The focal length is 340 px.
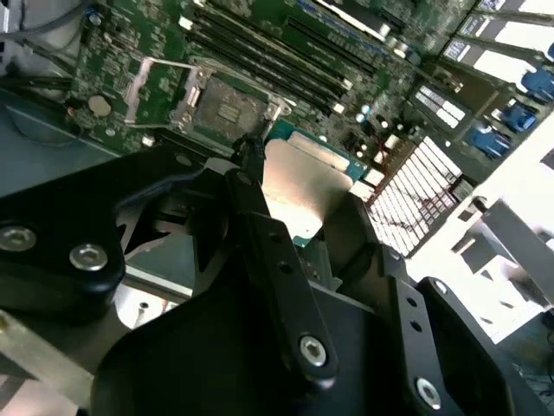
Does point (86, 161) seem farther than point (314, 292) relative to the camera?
Yes

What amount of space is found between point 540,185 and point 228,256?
42.8cm

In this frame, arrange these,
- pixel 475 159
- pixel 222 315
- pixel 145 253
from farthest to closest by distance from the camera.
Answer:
1. pixel 145 253
2. pixel 475 159
3. pixel 222 315

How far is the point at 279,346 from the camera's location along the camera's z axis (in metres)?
0.061

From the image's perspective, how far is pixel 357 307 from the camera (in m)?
0.090

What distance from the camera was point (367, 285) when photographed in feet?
0.357

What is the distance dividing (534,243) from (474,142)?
0.630 ft

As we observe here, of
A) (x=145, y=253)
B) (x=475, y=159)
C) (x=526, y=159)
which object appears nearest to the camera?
(x=526, y=159)

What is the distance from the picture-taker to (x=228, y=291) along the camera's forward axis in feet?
0.249

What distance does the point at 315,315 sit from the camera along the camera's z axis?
70mm

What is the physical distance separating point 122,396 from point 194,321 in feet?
0.059

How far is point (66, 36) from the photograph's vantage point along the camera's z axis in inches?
12.28

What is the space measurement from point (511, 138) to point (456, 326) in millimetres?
173

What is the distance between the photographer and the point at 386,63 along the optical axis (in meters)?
0.307

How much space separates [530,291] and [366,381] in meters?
0.509

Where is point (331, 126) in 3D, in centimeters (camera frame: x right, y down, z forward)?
(5.5, -7.7, 33.9)

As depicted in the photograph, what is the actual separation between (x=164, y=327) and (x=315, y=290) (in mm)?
39

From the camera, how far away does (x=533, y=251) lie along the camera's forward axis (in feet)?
1.106

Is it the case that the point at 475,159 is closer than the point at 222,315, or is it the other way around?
the point at 222,315

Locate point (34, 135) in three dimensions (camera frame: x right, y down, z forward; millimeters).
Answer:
(-224, -65, 315)

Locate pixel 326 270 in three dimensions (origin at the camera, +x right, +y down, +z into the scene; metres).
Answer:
(0.047, 0.061, 0.320)

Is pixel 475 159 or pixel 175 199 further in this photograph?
pixel 475 159

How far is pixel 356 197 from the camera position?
0.152 metres
